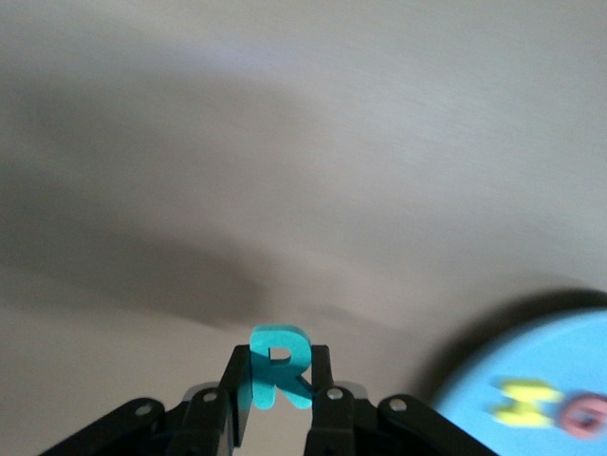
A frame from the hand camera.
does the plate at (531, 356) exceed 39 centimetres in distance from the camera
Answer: no
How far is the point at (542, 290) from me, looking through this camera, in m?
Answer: 0.214 metres
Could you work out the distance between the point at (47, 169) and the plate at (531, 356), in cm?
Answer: 28.5 centimetres
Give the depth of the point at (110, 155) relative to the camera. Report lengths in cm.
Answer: 17.1 centimetres
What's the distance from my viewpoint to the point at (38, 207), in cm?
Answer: 17.5 centimetres
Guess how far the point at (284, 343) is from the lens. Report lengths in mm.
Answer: 144 millimetres
